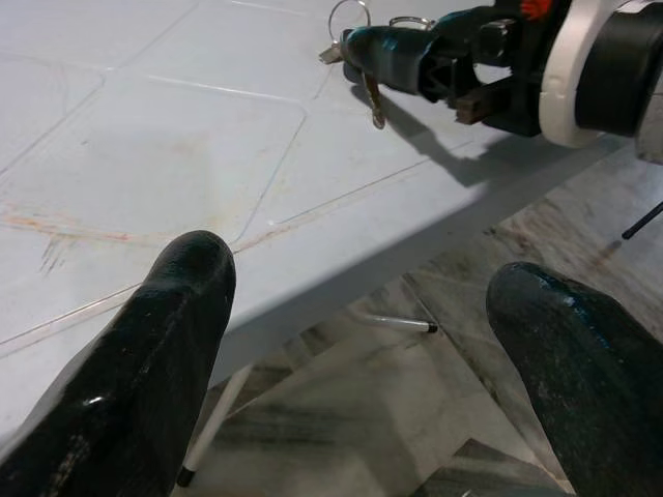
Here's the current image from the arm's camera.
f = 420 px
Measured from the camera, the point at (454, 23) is 17.8 centimetres away.
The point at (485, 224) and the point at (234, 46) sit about 19.0 centimetres from each other.
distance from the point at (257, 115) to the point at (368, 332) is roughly 75.2 centimetres
